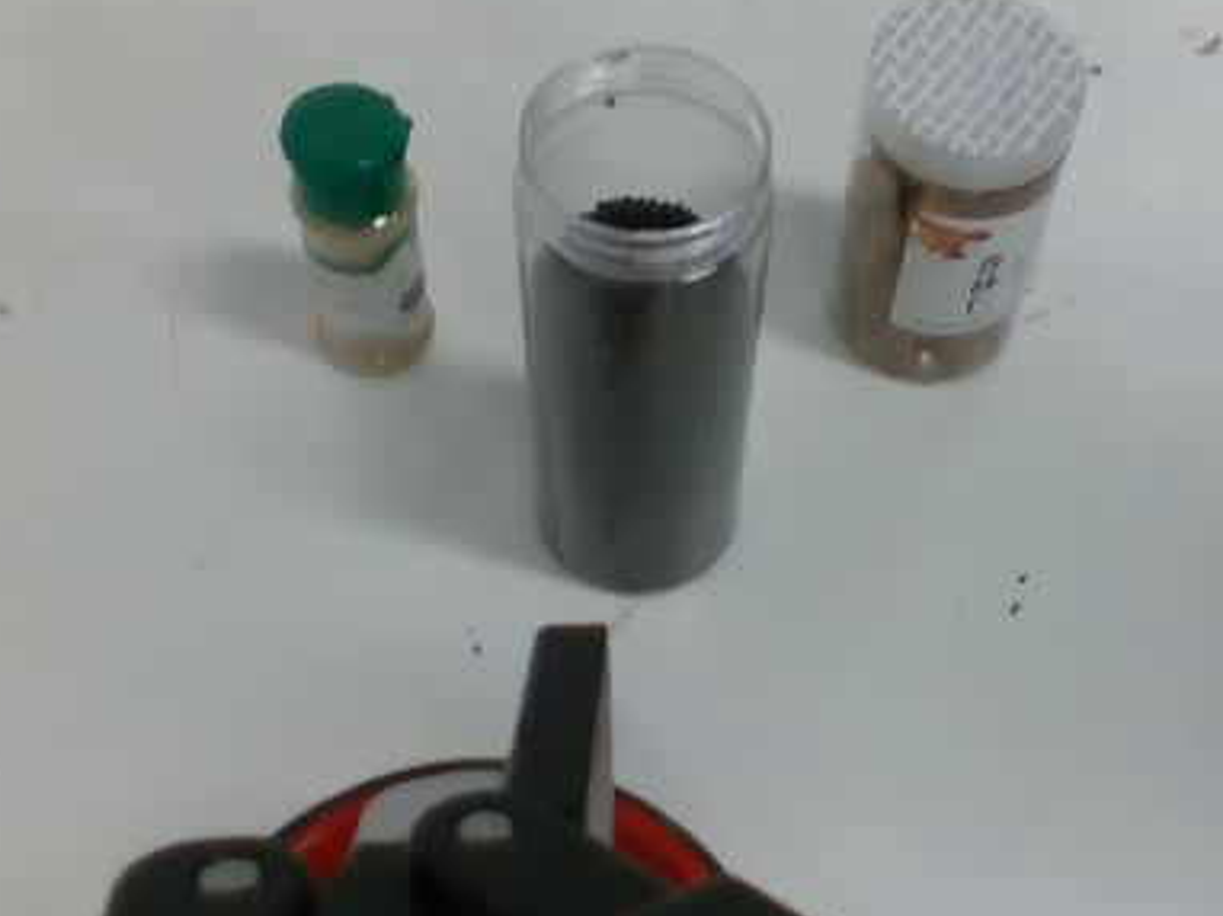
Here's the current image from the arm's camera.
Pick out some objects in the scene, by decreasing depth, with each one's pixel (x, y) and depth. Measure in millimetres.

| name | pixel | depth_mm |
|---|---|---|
| small bottle with green cap | [353, 187] | 557 |
| clear jar with black grains | [645, 190] | 477 |

